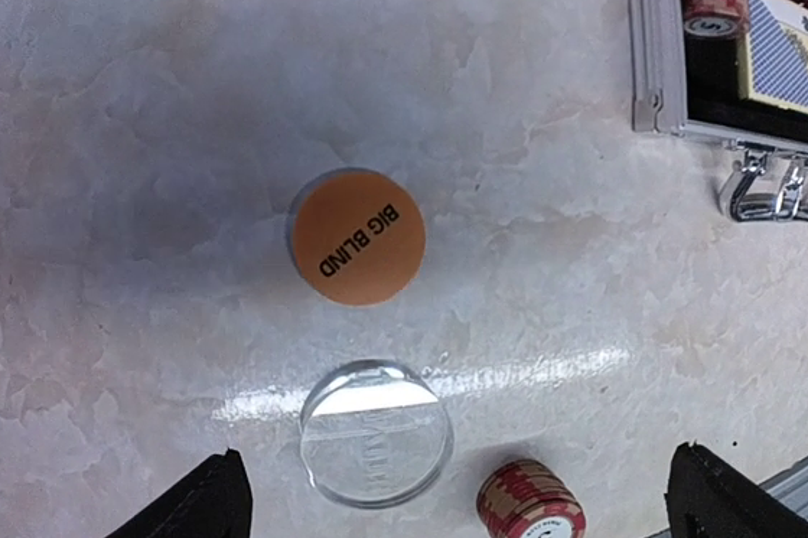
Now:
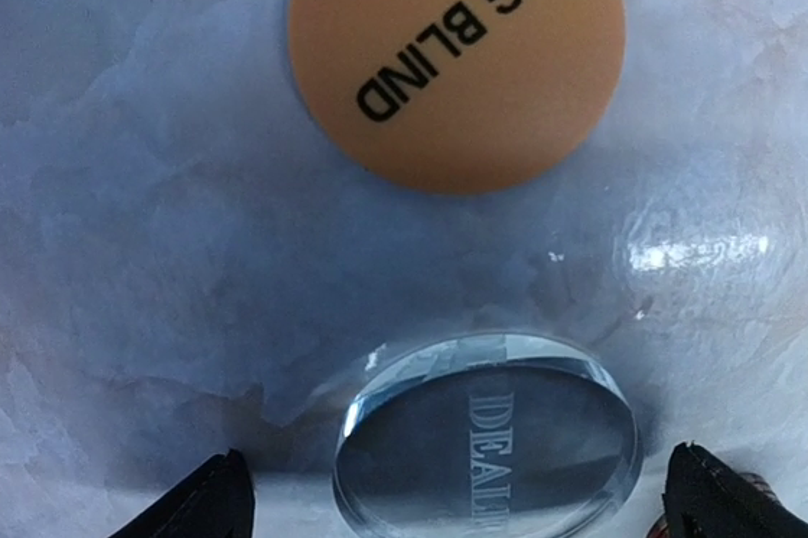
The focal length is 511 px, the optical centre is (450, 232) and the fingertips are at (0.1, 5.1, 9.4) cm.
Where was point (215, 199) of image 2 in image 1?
[253, 306]
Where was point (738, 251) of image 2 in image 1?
[489, 329]
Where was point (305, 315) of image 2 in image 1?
[289, 361]
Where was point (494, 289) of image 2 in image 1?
[373, 348]
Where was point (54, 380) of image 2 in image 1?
[134, 404]
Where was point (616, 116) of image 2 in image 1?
[423, 272]
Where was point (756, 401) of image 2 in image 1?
[521, 411]
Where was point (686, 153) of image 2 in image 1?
[456, 286]
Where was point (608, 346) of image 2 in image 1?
[428, 375]
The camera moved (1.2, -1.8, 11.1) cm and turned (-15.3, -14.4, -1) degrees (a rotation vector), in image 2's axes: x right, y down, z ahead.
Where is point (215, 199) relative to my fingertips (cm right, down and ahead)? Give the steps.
Same point in image 1: (253, 306)
Lens distortion: noticeable, but triangulation still works here
Without the rotation = (253, 306) rotated by (15.3, 14.4, 1) degrees = (391, 166)
Shift in x = 391 - 215 = 176 px
Pixels from centre = 391 - 450 = -59 px
Depth = (focal length · move right - pixels from centre · move ahead) / shift = (511 · 1.2 - (-59) · 11.1) / 176 = (613.2 - (-654.9)) / 176 = 1268.1 / 176 = 7.2 cm
Right of the camera ≈ -3.6 cm
Down from the camera ≈ -0.5 cm
Offset = (right, down, depth) - fingertips = (-3.6, -0.5, 7.2) - (0.1, 5.1, 9.4) = (-3.7, -5.6, -2.2) cm
Is that point where the fingertips would close? no
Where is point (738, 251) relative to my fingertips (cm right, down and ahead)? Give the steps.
Same point in image 1: (489, 329)
Lens distortion: too large to triangulate
Estimated depth ≈ 8.6 cm
Right of the camera ≈ 5.4 cm
Down from the camera ≈ 0.4 cm
Offset = (right, down, depth) - fingertips = (5.4, 0.4, 8.6) - (0.1, 5.1, 9.4) = (5.3, -4.7, -0.8) cm
Is that point where the fingertips would close? no
